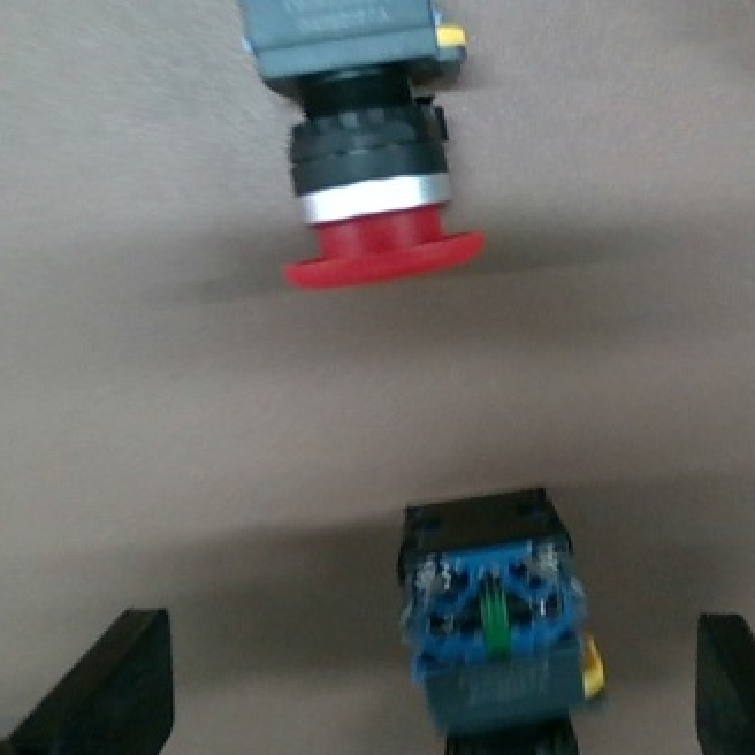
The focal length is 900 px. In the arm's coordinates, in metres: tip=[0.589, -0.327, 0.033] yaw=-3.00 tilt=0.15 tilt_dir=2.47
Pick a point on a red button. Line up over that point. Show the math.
Red button: pixel (491, 620)
Going straight down, the gripper lands at: (434, 602)
Gap right in the picture ~ 0.011 m
Gap up in the picture ~ -0.005 m
Picture right, in the arm's axes = (cos(yaw), sin(yaw)) = (cos(-3.00), sin(-3.00)) = (-0.990, -0.141)
Picture up, in the arm's axes = (-sin(yaw), cos(yaw)) = (0.141, -0.990)
Move = gap right * picture right + gap up * picture up = 0.011 * (-0.990, -0.141) + (-0.005) * (0.141, -0.990) = (-0.012, 0.003) m
New position = tip + move = (0.589, -0.327) + (-0.012, 0.003) = (0.577, -0.324) m
Length of the move = sqrt((-0.012)**2 + 0.003**2) = 0.012 m
Lined up already (within 0.02 m)? 0.012 < 0.02, so yes
